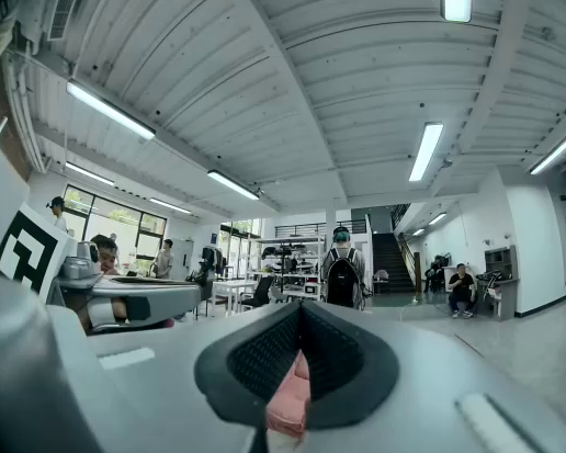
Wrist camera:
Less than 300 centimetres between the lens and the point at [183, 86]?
Yes.

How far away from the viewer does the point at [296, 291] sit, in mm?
3528 millimetres.

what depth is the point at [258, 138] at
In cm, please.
210.9 centimetres.

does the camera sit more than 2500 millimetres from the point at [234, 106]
No.

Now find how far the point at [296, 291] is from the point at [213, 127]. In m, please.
3.362 metres.

